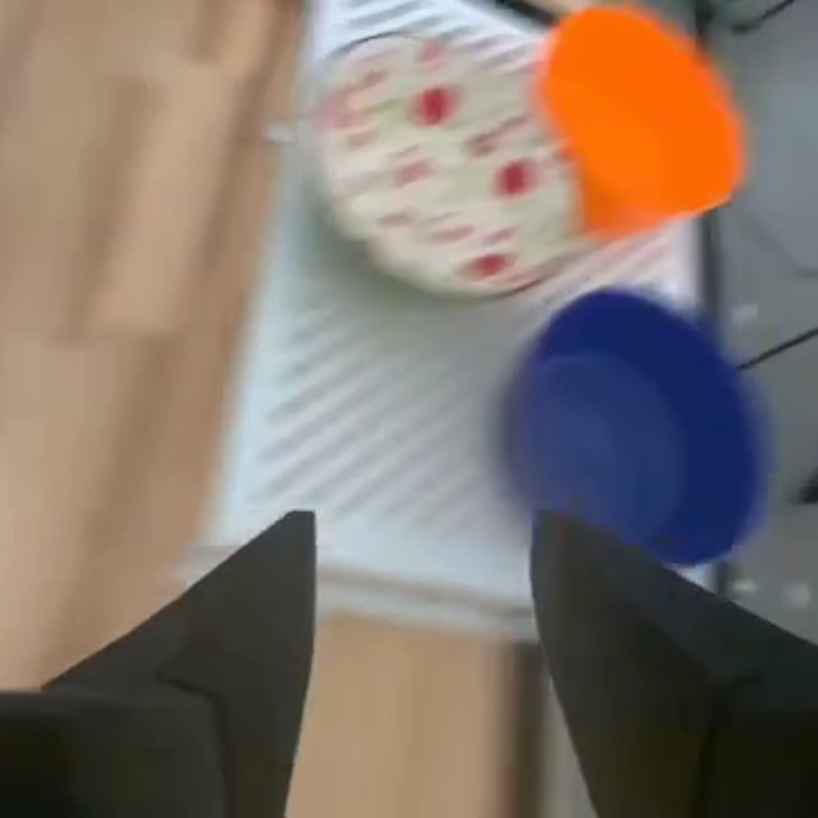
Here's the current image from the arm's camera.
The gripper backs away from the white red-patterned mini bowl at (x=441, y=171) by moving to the left.
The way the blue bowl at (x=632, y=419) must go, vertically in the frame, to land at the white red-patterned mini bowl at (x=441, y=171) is up.
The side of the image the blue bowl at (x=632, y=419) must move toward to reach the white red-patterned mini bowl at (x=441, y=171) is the left.
